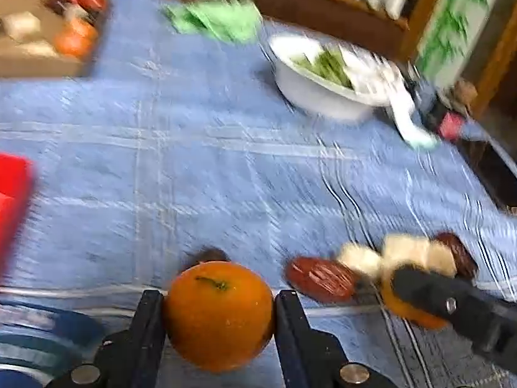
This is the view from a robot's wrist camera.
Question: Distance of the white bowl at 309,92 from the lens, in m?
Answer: Approximately 0.381 m.

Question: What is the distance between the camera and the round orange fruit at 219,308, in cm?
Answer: About 10.6 cm.

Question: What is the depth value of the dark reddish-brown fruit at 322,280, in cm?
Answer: It's about 21.6 cm away.

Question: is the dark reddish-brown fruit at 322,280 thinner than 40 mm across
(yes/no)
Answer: yes

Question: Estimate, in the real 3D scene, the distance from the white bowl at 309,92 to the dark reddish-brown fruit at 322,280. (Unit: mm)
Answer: Just about 233 mm.

